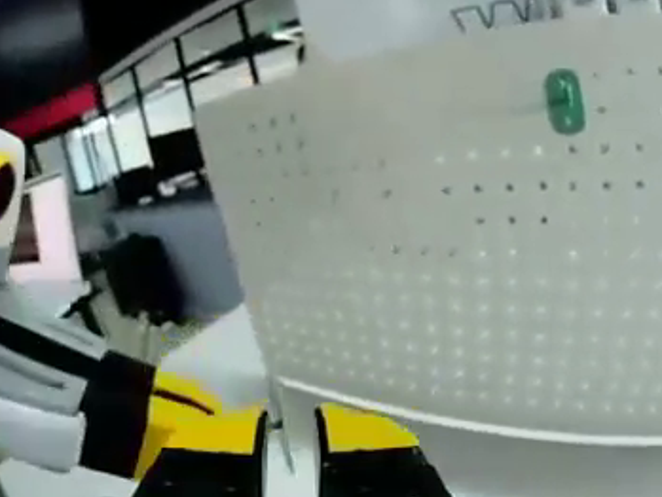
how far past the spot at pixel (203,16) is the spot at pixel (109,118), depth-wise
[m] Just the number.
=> 0.97
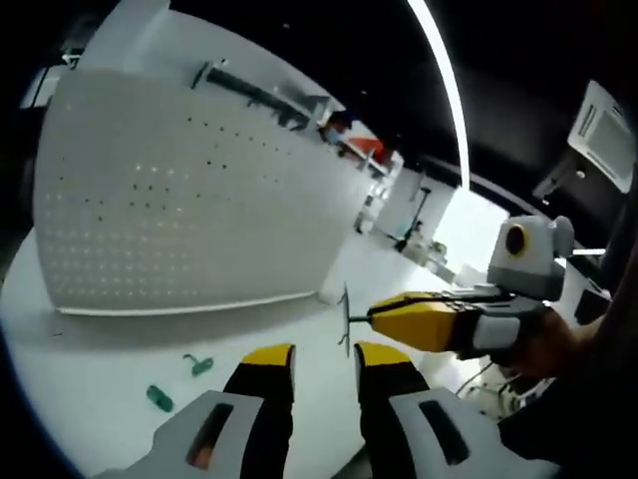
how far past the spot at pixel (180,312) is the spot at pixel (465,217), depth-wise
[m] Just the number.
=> 4.19
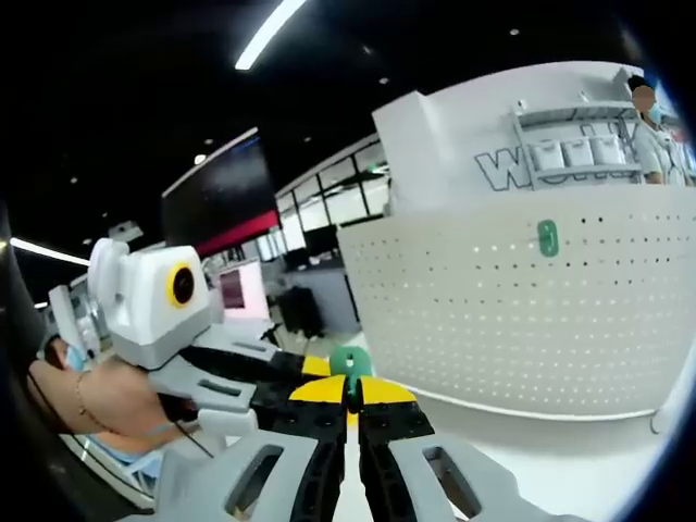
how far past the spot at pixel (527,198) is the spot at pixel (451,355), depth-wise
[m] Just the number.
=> 0.15
